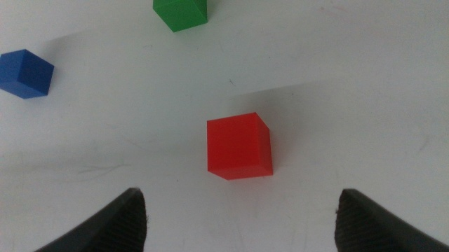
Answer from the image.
- In the camera image, which side of the green cube @ column 183, row 13 is the hand on: right or left?
[a] left
[b] right
- b
- In the photo, compared with the green cube @ column 183, row 13, is the blue cube @ column 25, row 70 down or up?
[a] up
[b] down
- b
- Looking at this shot, is the blue cube @ column 25, row 70 on the left side of the fingertips?
[a] Yes
[b] No
- a
